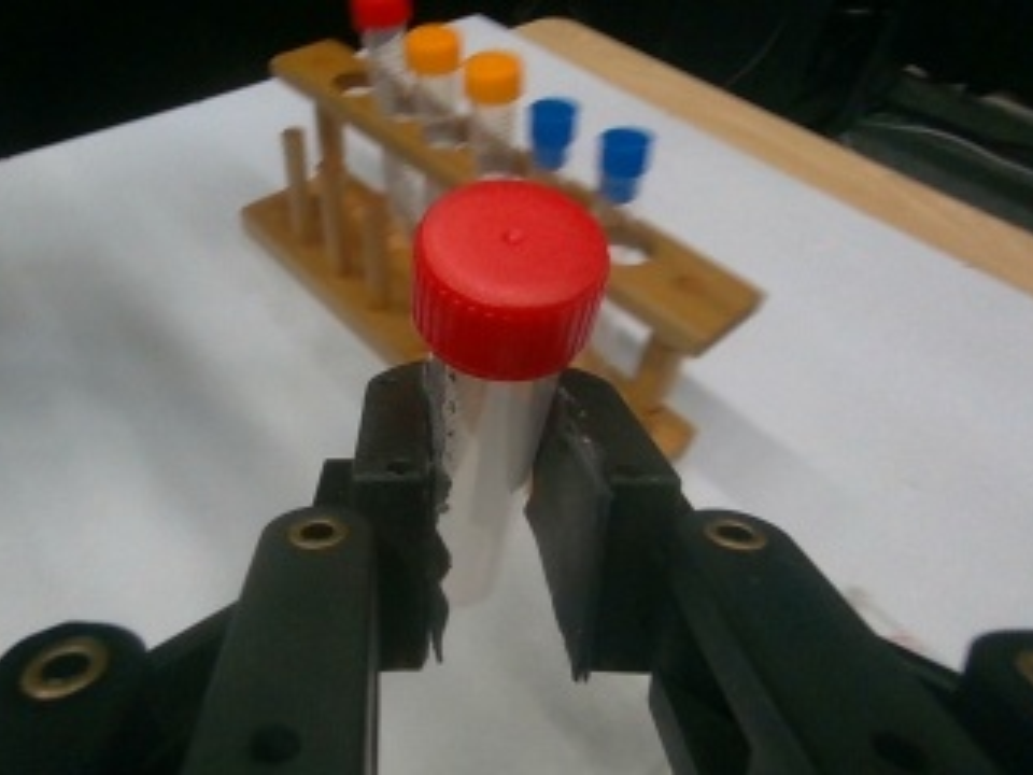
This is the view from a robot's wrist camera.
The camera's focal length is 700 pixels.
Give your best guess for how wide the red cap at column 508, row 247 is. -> 1.7cm
